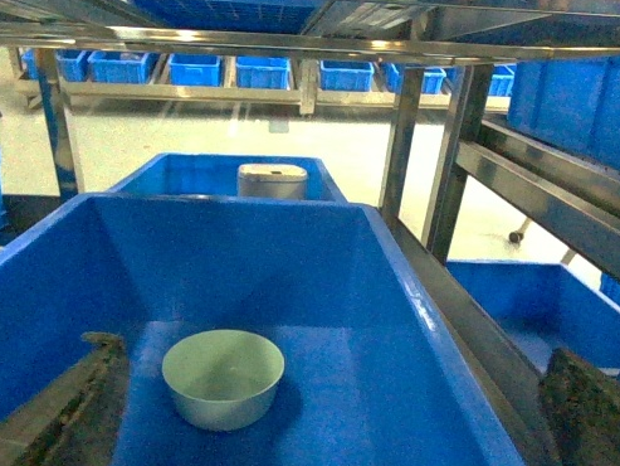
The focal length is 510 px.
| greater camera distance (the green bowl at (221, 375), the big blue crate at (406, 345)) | The green bowl |
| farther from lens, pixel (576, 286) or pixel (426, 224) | Pixel (576, 286) |
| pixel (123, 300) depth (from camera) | 0.622 meters |
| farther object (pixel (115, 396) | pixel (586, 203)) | Pixel (586, 203) |
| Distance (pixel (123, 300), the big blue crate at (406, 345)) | 0.387 meters |
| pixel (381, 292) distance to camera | 0.472 meters |
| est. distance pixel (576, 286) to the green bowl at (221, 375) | 0.994 meters |
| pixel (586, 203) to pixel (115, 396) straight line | 0.633 meters |
